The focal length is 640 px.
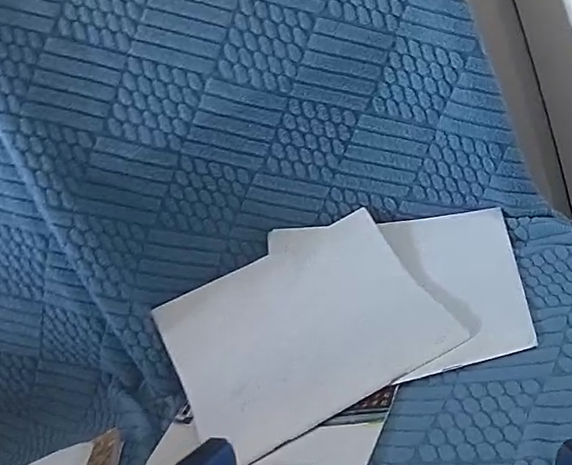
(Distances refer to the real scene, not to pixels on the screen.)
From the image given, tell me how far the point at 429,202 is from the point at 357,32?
5.86 inches

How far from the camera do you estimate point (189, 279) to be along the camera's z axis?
49.4cm

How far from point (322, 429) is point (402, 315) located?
104 mm

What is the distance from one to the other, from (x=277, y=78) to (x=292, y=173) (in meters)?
0.077

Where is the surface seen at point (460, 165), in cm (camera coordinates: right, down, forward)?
(13.4, -5.4, 47.8)

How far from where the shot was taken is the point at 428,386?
14.45 inches

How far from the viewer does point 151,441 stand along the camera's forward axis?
444 millimetres

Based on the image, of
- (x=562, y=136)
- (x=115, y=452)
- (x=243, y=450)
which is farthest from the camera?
(x=562, y=136)

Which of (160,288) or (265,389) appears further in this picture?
(160,288)

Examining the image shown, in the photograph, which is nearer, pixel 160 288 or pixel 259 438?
pixel 259 438

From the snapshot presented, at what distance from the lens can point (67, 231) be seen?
44.9cm

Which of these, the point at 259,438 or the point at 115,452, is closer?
the point at 259,438

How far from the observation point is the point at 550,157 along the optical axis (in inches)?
24.08

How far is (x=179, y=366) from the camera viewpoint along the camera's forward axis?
0.472 meters

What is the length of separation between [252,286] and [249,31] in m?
0.193

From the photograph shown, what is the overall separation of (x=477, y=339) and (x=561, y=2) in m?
0.300

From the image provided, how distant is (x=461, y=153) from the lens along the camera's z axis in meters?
0.473

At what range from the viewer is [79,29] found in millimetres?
422

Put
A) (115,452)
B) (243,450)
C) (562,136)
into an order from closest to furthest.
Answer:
(243,450) < (115,452) < (562,136)

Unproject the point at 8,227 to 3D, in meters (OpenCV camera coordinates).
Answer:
(-0.227, -0.009, 0.482)

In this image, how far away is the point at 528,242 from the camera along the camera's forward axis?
45.2 cm

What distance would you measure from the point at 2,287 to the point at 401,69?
0.367 m

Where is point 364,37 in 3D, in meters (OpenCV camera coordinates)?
(0.053, -0.143, 0.443)
